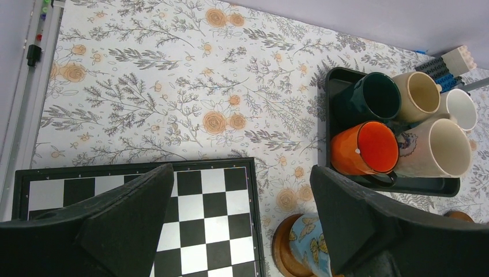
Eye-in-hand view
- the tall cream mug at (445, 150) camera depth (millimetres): 412
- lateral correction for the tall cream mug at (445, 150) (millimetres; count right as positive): 338
